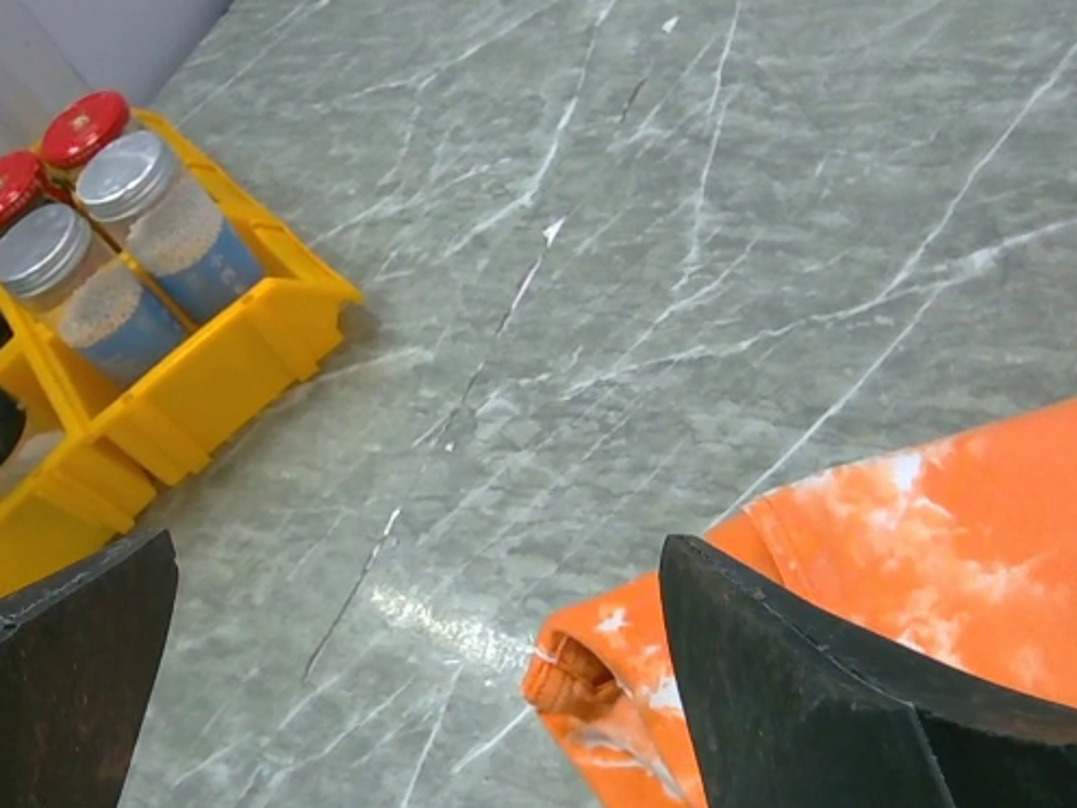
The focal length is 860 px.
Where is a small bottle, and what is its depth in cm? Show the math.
Position in the image: (137, 192)
Edges: (133, 255), (206, 193)
Size in the image = √((206 - 133)² + (255 - 193)²) = 96 px
Physical size ≈ 5.5 cm
Depth = focal length · physical size / size in the image = 860 · 5.5 / 96 = 49.3 cm
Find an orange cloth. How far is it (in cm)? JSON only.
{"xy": [969, 548], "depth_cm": 31.3}
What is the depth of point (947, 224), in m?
0.43
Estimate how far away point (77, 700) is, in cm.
11.2
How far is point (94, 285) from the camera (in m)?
0.48
